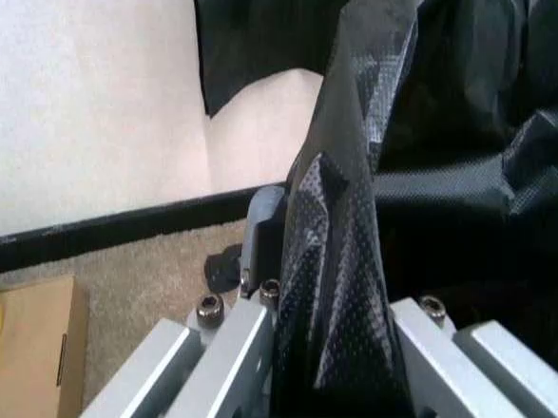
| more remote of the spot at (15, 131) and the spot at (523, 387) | spot at (15, 131) |
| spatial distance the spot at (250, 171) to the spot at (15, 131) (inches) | 12.8 |
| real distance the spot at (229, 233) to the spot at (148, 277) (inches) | 5.8 |
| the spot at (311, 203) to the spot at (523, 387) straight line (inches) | 2.2 |
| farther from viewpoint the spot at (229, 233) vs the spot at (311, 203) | spot at (229, 233) |
